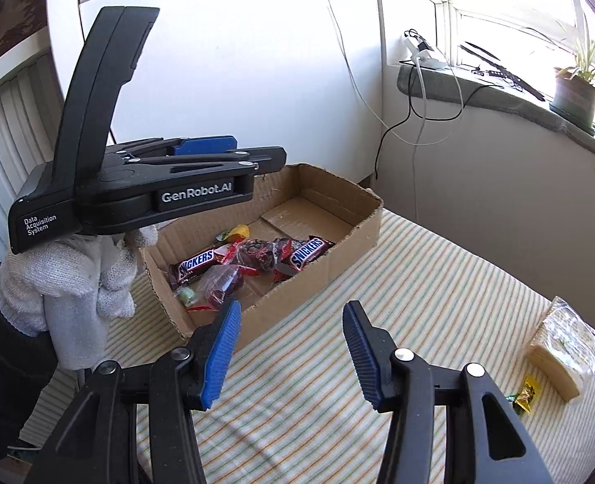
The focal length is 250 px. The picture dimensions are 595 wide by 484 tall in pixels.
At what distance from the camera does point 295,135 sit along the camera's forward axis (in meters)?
0.439

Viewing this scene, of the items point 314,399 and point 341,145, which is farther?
point 341,145

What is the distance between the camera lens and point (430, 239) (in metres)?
0.315

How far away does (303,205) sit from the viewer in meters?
0.388

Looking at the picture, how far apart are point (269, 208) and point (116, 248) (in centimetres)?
28.0

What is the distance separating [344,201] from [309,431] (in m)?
0.279

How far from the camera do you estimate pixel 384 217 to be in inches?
14.05

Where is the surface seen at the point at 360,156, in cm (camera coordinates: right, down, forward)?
(16.4, -22.1, 61.9)

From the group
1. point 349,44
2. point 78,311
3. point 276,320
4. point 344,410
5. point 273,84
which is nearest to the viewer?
point 78,311

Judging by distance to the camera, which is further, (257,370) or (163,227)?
(163,227)

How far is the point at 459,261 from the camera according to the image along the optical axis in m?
0.281

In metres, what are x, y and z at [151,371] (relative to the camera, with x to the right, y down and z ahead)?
(-0.046, 0.042, 0.064)

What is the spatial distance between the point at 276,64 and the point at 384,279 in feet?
1.170

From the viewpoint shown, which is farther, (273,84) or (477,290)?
(273,84)

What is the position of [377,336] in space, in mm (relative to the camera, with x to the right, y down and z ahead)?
(30, 35, 87)

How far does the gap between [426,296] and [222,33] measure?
42.4 cm

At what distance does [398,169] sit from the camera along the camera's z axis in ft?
2.077

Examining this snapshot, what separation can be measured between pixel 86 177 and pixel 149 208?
0.033 meters

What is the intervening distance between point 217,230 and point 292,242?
11.0 centimetres

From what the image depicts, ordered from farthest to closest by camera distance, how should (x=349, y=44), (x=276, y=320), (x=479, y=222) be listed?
1. (x=479, y=222)
2. (x=349, y=44)
3. (x=276, y=320)

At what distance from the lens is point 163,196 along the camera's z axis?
90 millimetres

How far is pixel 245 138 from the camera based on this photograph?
0.370 m

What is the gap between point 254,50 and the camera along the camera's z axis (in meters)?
0.298
